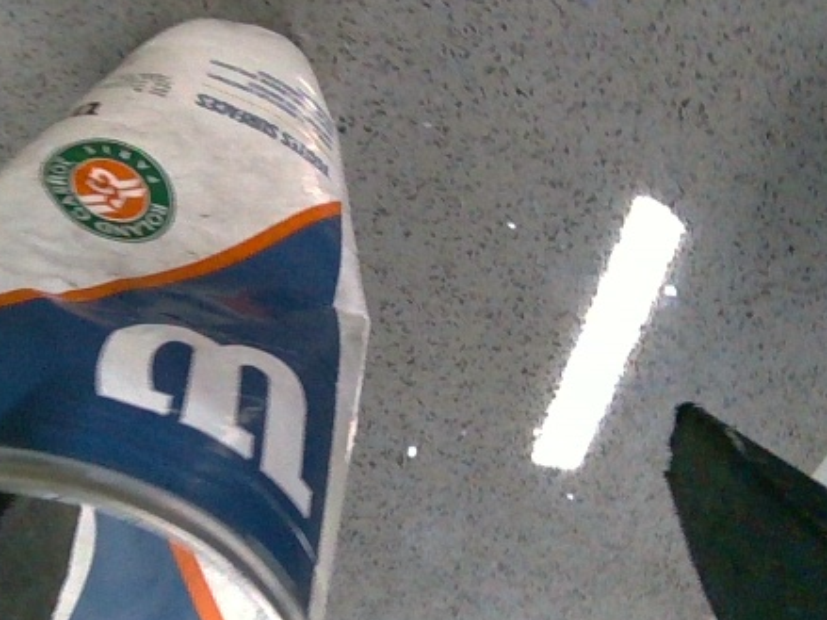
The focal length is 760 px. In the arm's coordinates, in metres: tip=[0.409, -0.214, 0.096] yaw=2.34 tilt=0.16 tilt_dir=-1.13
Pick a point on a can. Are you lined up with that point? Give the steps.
Can: pixel (144, 440)
Where the gripper would land: (404, 102)
Offset right in the picture: about -0.026 m
Offset up in the picture: about 0.009 m (as if seen from straight overhead; perspective puts the point's pixel below the landing spot)
Picture right, in the arm's axes = (cos(yaw), sin(yaw)) = (cos(2.34), sin(2.34)) = (-0.696, 0.718)
Picture up, in the arm's axes = (-sin(yaw), cos(yaw)) = (-0.718, -0.696)
Move = offset right * picture right + offset up * picture up = -0.026 * (-0.696, 0.718) + 0.009 * (-0.718, -0.696) = (0.012, -0.025) m
New position = tip + move = (0.409, -0.214) + (0.012, -0.025) = (0.421, -0.239) m
Length of the move = sqrt(0.012^2 + (-0.025)^2) = 0.028 m
Lined up (within 0.02 m)? 0.028 >= 0.02, so no
